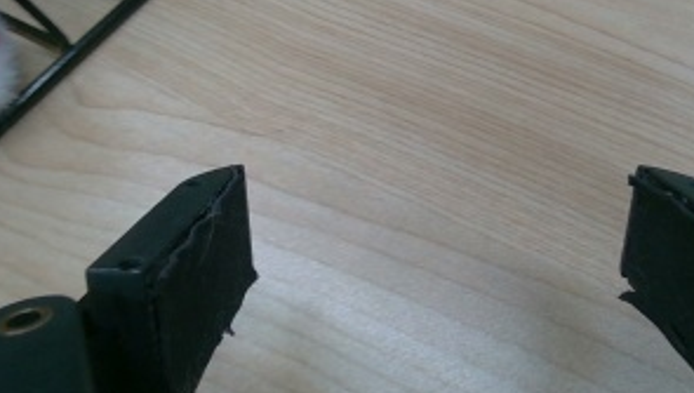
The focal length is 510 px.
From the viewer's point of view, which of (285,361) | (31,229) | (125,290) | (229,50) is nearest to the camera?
(125,290)

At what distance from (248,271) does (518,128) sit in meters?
0.089

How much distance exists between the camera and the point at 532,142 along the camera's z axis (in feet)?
0.466

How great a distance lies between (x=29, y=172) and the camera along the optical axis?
0.511ft

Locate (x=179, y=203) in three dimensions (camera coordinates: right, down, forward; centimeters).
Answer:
(-2.6, 0.1, 8.2)

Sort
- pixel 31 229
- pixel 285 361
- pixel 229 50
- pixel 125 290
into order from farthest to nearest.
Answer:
1. pixel 229 50
2. pixel 31 229
3. pixel 285 361
4. pixel 125 290

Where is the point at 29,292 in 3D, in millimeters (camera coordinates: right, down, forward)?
(-80, 24, 138)

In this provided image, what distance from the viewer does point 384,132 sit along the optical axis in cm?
14.9

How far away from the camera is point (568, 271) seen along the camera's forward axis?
0.410ft

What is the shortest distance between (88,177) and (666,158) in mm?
164

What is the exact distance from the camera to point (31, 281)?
0.140 metres

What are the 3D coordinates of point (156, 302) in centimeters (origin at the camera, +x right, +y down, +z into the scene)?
(-2.3, 1.3, 6.6)

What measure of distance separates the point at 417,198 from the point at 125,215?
80 mm

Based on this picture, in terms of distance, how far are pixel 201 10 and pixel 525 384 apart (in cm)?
15.4

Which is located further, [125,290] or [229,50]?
[229,50]

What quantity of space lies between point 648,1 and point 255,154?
14.0 centimetres

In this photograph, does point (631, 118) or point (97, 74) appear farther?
point (97, 74)

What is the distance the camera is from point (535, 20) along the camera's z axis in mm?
162

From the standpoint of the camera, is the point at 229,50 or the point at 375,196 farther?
the point at 229,50

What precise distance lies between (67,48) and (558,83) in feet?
0.516

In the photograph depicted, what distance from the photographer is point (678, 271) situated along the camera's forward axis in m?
0.077

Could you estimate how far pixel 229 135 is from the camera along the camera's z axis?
0.154 meters

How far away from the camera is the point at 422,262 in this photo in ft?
0.428
